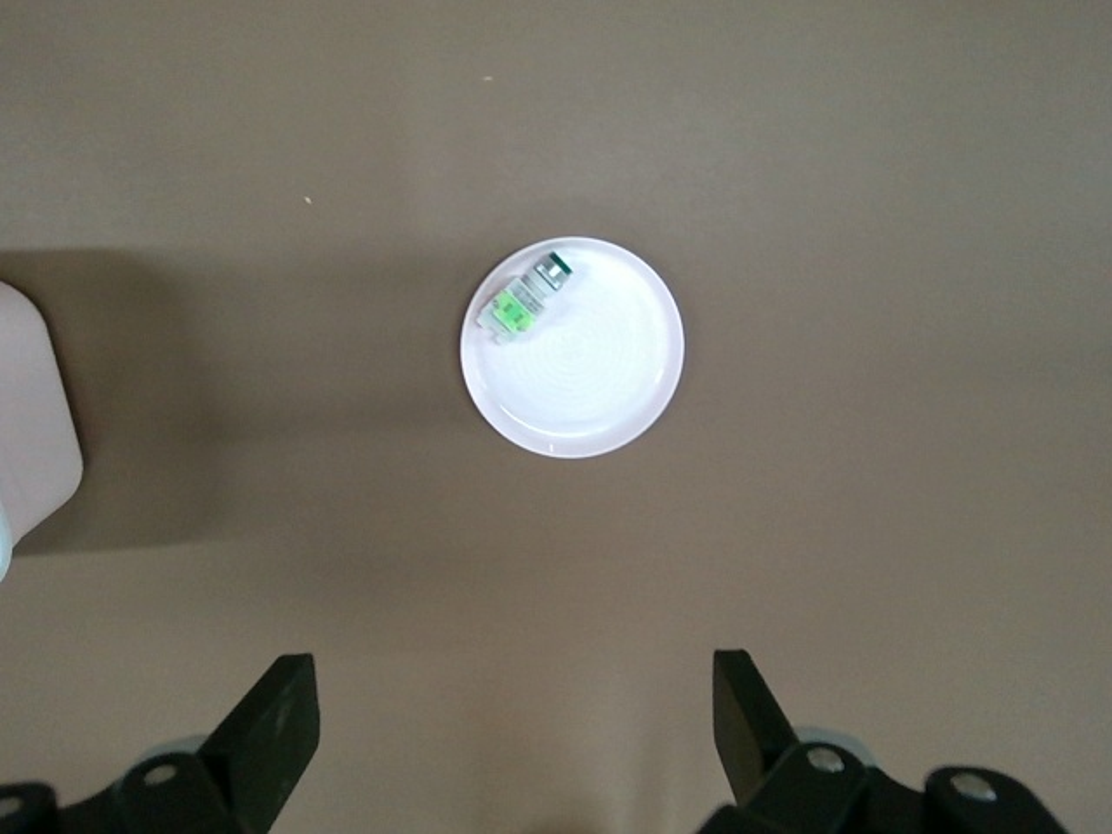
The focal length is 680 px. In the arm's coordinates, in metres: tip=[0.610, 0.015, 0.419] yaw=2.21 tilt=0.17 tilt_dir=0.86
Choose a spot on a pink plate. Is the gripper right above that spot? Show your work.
Pink plate: at (600, 374)
Spot straight below the gripper: (523, 353)
Gap right in the picture ≈ 0.065 m
Gap up in the picture ≈ -0.020 m
Picture right, in the arm's axes = (cos(yaw), sin(yaw)) = (cos(2.21), sin(2.21)) = (-0.597, 0.803)
Picture up, in the arm's axes = (-sin(yaw), cos(yaw)) = (-0.803, -0.597)
Move = gap right × picture right + gap up × picture up = 0.065 × (-0.597, 0.803) + (-0.020) × (-0.803, -0.597) = (-0.023, 0.064) m
Target = tip + move = (0.610, 0.015) + (-0.023, 0.064) = (0.587, 0.079) m
Length of the move = √((-0.023)² + 0.064²) = 0.068 m
Lined up (within 0.02 m)? 0.068 ≥ 0.02, so no
